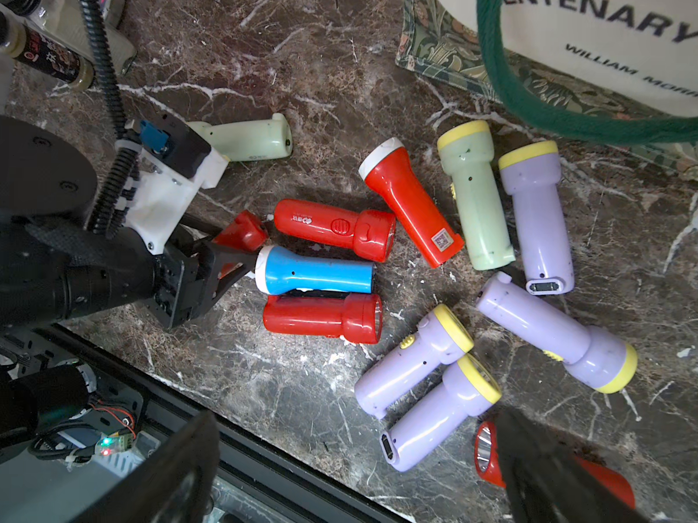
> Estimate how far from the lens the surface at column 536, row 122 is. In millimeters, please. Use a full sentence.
From the lens, the surface at column 536, row 122 is about 182 millimeters away.
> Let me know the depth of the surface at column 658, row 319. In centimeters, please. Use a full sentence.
From the lens, the surface at column 658, row 319 is about 25.3 centimeters away.
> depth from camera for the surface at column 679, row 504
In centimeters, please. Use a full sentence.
Measured from the camera, the surface at column 679, row 504 is 25.3 centimeters away.
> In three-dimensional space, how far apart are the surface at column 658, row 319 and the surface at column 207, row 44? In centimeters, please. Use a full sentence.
The direct distance between the surface at column 658, row 319 and the surface at column 207, row 44 works out to 53.7 centimeters.
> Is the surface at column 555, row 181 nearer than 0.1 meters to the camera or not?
no
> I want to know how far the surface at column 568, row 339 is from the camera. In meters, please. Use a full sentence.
The surface at column 568, row 339 sits 0.237 meters from the camera.
